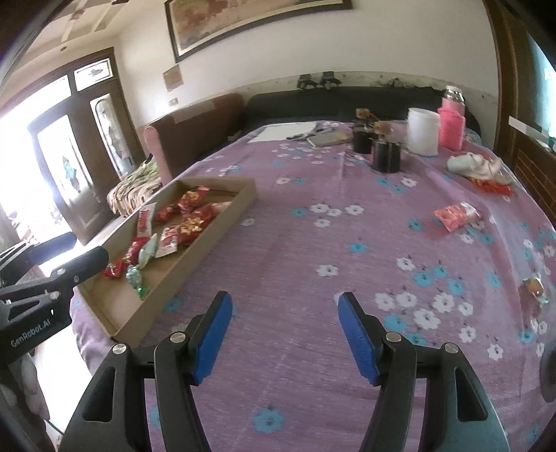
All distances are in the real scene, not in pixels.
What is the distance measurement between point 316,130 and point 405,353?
0.663 meters

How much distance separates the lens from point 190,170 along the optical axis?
1.698ft

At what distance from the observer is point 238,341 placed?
0.568 feet

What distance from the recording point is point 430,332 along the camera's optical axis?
0.466 feet

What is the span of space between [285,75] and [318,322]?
1.928 meters

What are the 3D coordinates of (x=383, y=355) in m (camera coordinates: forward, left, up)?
(0.066, -0.038, -0.044)

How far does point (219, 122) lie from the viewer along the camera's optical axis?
1.514 m

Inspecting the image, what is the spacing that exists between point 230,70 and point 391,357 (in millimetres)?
2290

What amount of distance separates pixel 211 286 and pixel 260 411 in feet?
0.475

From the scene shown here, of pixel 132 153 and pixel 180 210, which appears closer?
pixel 180 210

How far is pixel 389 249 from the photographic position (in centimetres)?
22.4

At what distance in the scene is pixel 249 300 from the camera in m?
0.207

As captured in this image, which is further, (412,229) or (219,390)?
(412,229)

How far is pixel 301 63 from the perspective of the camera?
1309 millimetres

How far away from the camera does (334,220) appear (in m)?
0.279

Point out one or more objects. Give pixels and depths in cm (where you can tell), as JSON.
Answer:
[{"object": "small gold candy", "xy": [533, 287]}, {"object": "white tub", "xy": [422, 130], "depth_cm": 36.3}, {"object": "red pack", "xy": [455, 216], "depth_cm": 21.9}]

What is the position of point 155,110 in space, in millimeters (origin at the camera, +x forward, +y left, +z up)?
(2126, 1732, 1753)

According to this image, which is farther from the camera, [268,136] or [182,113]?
[182,113]
